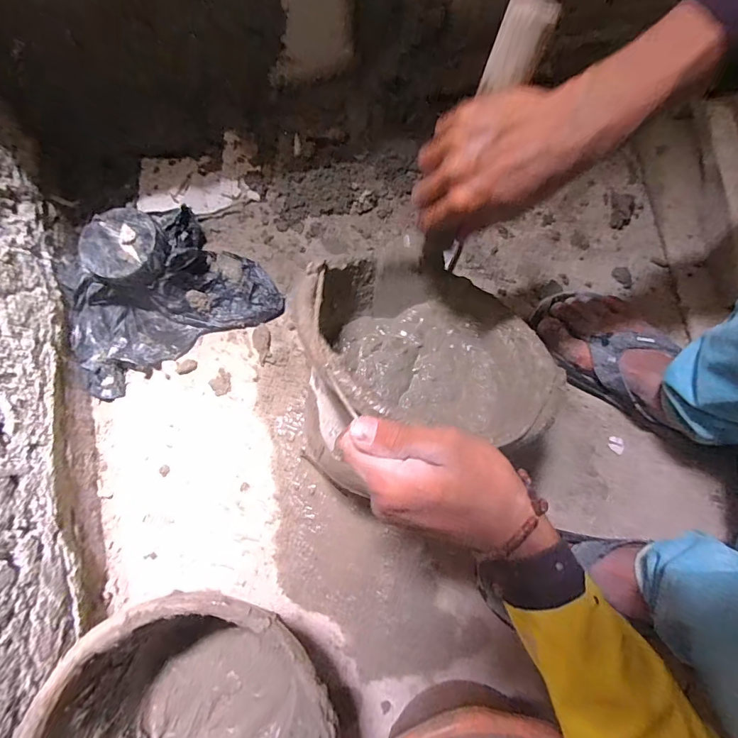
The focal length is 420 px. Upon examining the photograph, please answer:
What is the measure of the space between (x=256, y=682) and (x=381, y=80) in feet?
2.476

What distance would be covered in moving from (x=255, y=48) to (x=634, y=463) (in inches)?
26.79

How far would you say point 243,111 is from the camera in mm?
574

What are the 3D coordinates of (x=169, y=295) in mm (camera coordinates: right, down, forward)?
(-249, -92, 525)

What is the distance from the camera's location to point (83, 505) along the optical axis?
48.6cm

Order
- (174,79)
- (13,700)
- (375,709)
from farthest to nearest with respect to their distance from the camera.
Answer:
(174,79)
(375,709)
(13,700)

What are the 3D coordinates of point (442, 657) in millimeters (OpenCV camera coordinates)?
(82, 323, 471)

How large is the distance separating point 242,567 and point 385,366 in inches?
11.52

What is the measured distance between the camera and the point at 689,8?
0.256 meters

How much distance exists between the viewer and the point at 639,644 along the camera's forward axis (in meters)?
0.253

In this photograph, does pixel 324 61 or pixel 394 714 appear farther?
pixel 324 61

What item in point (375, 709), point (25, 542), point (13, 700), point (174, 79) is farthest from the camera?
point (174, 79)

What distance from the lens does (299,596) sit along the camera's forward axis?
1.586 feet

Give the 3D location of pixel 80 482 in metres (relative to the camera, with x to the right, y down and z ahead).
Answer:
(-0.336, 0.133, 0.490)

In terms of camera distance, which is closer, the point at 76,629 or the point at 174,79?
the point at 76,629

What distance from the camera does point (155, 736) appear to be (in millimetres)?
431

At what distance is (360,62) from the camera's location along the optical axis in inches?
21.76

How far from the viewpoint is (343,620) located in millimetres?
481

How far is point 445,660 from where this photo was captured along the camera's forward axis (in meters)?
0.471

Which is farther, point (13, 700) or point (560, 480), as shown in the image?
point (560, 480)

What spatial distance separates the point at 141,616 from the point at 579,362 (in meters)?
0.500

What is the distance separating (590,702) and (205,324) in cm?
51.5

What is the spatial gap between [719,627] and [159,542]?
0.519 meters
